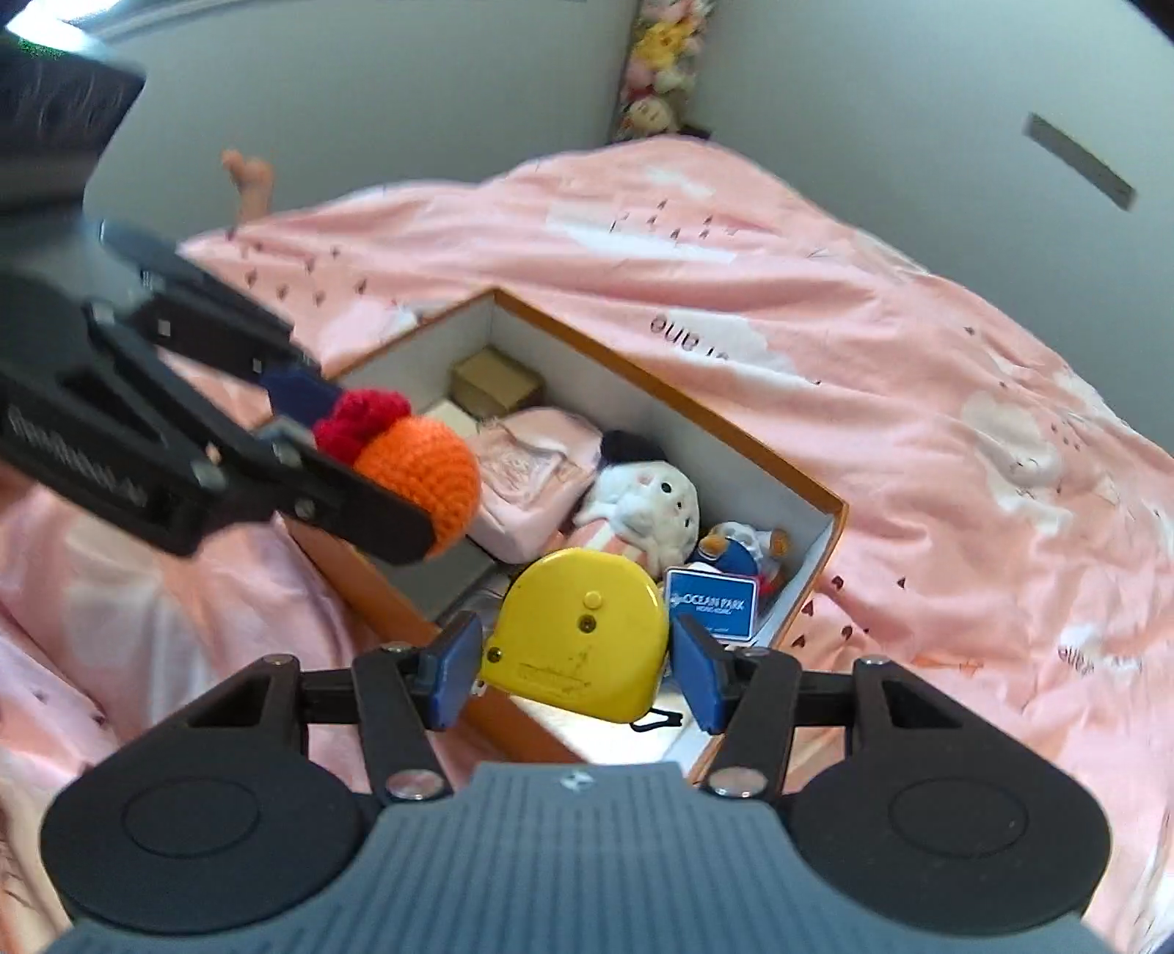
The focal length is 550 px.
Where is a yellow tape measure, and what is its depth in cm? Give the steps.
Position in the image: (579, 635)
Endpoints: (501, 607), (665, 653)
Apparent span = √((665 - 501)² + (653 - 607)²) = 170 px
Real span ≈ 4.1 cm
Depth = focal length × real span / apparent span = 550 × 4.1 / 170 = 13.3 cm
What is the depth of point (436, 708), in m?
0.088
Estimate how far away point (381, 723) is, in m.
0.069
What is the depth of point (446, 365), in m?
0.376
